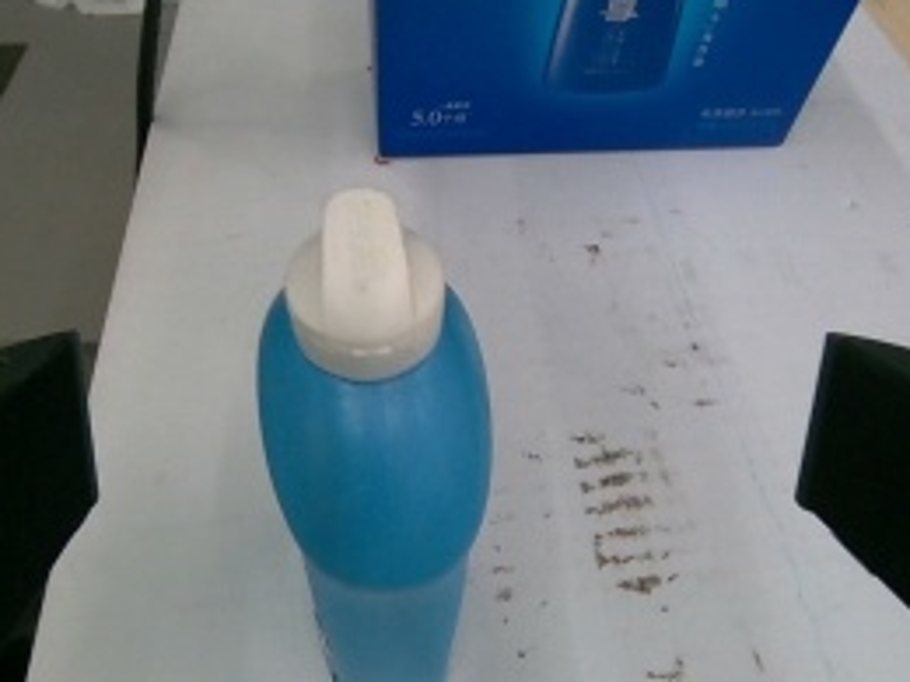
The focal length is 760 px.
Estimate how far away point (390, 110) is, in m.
0.43
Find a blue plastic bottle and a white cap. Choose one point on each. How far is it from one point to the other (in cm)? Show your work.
Blue plastic bottle: pixel (372, 382), depth ≈ 15.7 cm
White cap: pixel (365, 285), depth ≈ 14.6 cm
Gap in the image plane ≈ 2.0 cm
Depth gap = 15.7 - 14.6 = 1.1 cm
Total distance = sqrt(gap in the image plane^2 + depth gap^2) = sqrt(2.0^2 + 1.1^2) = 2.3 cm
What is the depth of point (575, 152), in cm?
45.6
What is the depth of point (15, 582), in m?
0.08
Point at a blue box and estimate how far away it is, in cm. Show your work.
Position in the image: (600, 22)
Opposite edges: (376, 27), (841, 27)
Apparent size = 841 - 376 = 465 px
Actual size ≈ 24.2 cm
Distance = focal length * actual size / apparent size = 760 * 24.2 / 465 = 39.6 cm
